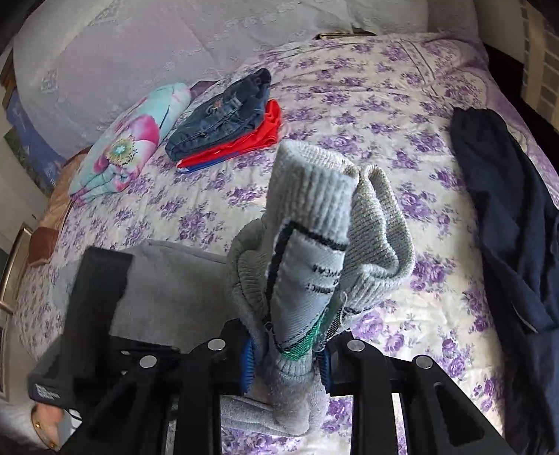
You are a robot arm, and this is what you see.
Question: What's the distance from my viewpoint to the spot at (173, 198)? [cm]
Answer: approximately 41 cm

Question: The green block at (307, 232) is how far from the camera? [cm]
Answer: I can't tell, because I don't see any green block.

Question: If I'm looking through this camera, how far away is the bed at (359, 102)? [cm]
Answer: approximately 42 cm

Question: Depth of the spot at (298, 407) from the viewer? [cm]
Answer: approximately 9 cm

